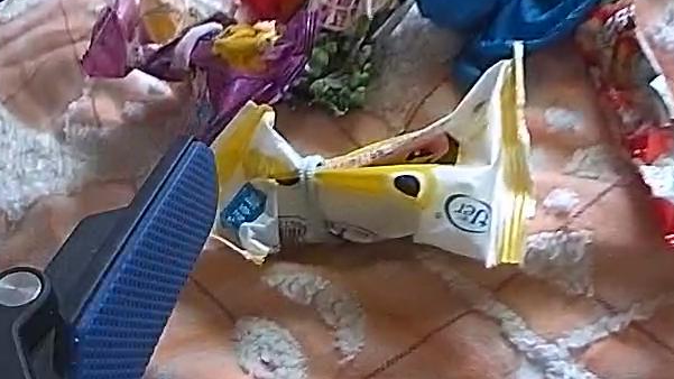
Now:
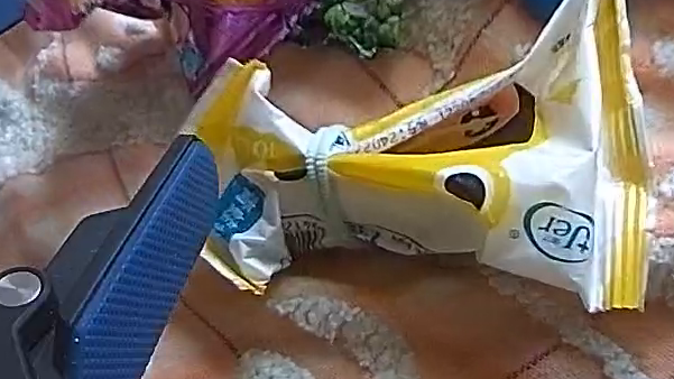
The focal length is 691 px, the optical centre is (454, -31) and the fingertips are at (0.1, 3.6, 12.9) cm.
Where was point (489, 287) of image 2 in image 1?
[422, 268]
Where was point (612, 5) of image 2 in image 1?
[514, 78]
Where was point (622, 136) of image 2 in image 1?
[515, 162]
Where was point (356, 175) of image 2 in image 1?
[333, 181]
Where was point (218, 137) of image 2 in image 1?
[233, 158]
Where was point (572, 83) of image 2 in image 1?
[482, 126]
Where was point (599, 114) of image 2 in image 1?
[499, 146]
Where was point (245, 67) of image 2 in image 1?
[258, 108]
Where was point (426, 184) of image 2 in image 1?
[381, 183]
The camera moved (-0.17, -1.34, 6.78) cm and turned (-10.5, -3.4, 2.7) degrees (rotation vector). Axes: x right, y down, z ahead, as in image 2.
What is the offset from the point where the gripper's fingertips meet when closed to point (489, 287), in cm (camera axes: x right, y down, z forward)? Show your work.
Same point in image 1: (422, 268)
Lens distortion: large, but it mostly cancels out here
Corrected for the turn = (422, 268) rotated by (10.5, 3.4, -2.7) degrees = (474, 127)
Shift in y = 127 - 287 = -160 px
Pixels from centre = 127 - (-31) = 158 px
Depth = (focal length * move down - pixels from centre * move ahead) / shift = (691 * (-1.34) - 158 * 6.78) / (-160) = (-925.94 - 1071.24) / (-160) = -1997.18 / (-160) = 12.5 cm
Right of the camera ~ 0.7 cm
Down from the camera ~ 6.3 cm
From the fingertips = (right, down, depth) - fingertips = (0.7, 6.3, 12.5) - (0.1, 3.6, 12.9) = (0.6, 2.7, -0.4) cm
Is that point where the fingertips would close? no
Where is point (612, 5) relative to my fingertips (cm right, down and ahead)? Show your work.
Same point in image 1: (514, 78)
Lens distortion: small
Corrected for the turn = (514, 78) rotated by (10.5, 3.4, -2.7) degrees = (557, -53)
Shift in y = -53 - 5 = -58 px
Pixels from centre = -53 - (-31) = -22 px
Depth = (focal length * move down - pixels from centre * move ahead) / shift = (691 * (-1.34) - (-22) * 6.78) / (-58) = (-925.94 - (-149.16)) / (-58) = -776.78 / (-58) = 13.4 cm
Right of the camera = (x - centre x) * depth / focal length = (612 - 454) * 13.4 / 691 = 3.1 cm
Down from the camera = (y - centre y) * depth / focal length = (5 - (-31)) * 13.4 / 691 = 0.7 cm
From the fingertips = (right, down, depth) - fingertips = (3.1, 0.7, 13.4) - (0.1, 3.6, 12.9) = (3.0, -2.9, 0.5) cm
Is that point where the fingertips would close? no
